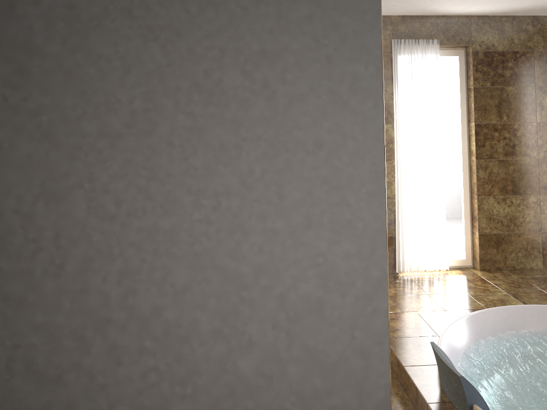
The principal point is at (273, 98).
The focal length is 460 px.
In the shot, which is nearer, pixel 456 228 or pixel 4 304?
pixel 4 304

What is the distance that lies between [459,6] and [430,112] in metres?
1.03

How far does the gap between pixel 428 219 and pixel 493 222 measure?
67 centimetres

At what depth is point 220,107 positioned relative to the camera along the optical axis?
1.91 ft

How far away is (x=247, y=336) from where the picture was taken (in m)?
0.57

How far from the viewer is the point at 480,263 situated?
176 inches

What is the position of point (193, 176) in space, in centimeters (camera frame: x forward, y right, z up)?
(58, -10, -10)

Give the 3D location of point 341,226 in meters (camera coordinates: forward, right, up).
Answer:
(0.58, 0.09, -0.16)

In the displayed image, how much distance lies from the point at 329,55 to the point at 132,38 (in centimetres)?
25

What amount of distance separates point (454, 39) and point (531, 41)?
0.79 m

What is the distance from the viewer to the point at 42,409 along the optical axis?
551mm

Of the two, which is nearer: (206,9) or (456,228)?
(206,9)

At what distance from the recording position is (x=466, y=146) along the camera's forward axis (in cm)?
462

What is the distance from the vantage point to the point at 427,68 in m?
4.52

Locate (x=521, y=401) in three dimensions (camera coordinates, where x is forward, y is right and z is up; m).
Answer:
(2.26, 1.21, -1.48)

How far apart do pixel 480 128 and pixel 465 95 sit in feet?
1.18

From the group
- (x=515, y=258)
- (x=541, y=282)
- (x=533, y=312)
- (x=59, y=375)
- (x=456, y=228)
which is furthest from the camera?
(x=456, y=228)

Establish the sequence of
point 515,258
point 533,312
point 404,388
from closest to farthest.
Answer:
point 404,388 → point 533,312 → point 515,258

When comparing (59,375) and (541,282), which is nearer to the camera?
(59,375)

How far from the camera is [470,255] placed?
15.0 ft

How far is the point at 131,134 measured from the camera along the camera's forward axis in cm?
57

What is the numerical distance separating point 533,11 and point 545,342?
2.96 m

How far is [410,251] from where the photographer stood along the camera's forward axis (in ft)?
14.3
